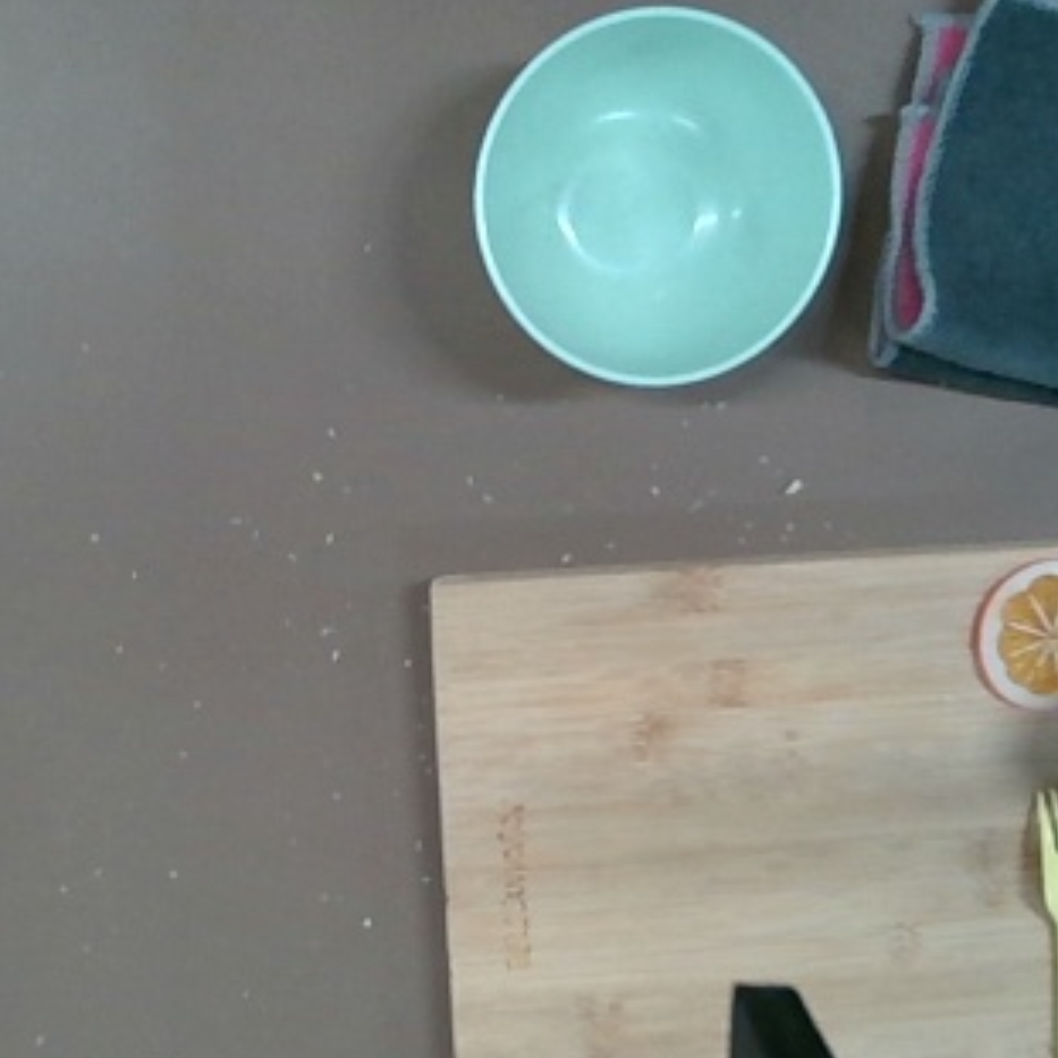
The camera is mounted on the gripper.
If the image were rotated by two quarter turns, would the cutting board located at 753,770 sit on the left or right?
left
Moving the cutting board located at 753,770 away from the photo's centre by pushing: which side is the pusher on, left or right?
left
